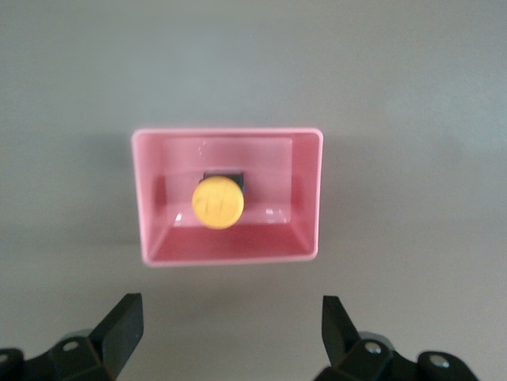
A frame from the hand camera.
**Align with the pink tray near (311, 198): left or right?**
right

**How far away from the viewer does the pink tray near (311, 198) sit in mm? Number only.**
264

